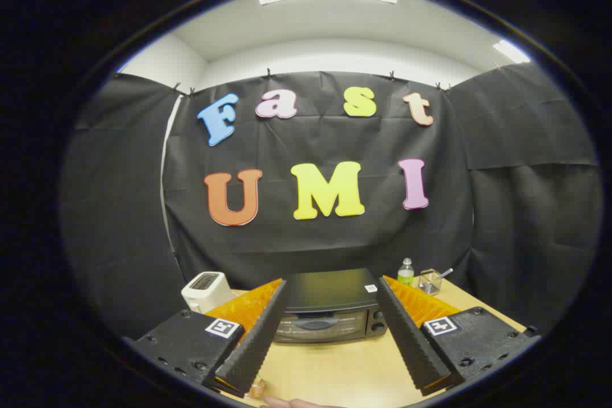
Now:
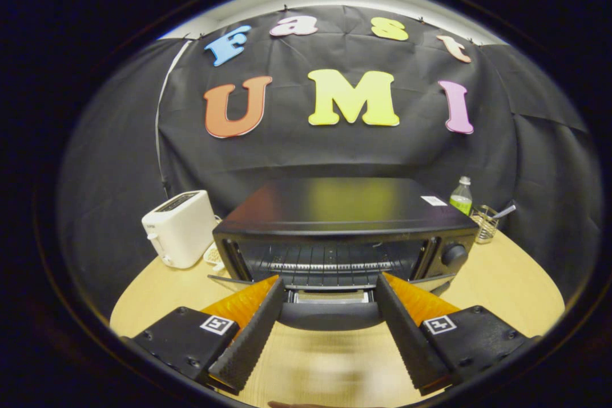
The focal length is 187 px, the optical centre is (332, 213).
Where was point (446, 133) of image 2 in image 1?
[404, 211]
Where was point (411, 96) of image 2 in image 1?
[375, 182]
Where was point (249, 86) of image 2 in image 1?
[243, 178]
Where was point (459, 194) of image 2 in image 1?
[406, 269]
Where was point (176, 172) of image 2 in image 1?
[187, 248]
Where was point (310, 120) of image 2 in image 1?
[295, 215]
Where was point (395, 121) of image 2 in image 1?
[361, 210]
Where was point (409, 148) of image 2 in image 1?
[373, 231]
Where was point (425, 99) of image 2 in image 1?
[386, 182]
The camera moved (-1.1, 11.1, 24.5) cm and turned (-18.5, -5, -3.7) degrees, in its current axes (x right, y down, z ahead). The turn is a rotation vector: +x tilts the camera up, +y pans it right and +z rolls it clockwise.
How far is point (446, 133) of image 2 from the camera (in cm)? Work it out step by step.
In image 1: (404, 211)
Lens distortion: too large to triangulate
Estimated depth ≈ 61.0 cm
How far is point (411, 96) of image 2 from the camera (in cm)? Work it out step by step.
In image 1: (375, 182)
Lens distortion: too large to triangulate
Estimated depth ≈ 57.7 cm
